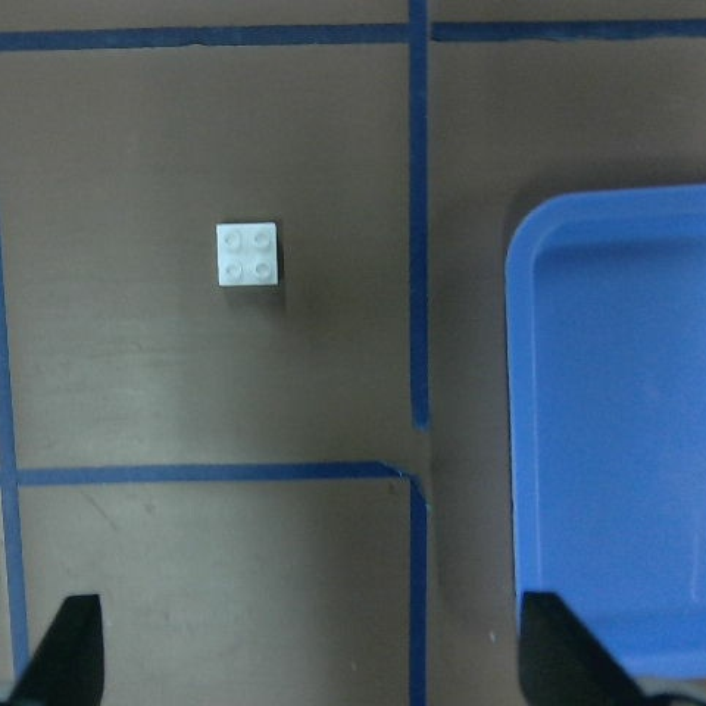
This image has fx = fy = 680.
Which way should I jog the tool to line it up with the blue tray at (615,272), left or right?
Right
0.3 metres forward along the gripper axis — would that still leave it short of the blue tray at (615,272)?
Nope
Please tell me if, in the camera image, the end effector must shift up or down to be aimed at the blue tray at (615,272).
Up
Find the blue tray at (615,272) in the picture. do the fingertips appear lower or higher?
Lower
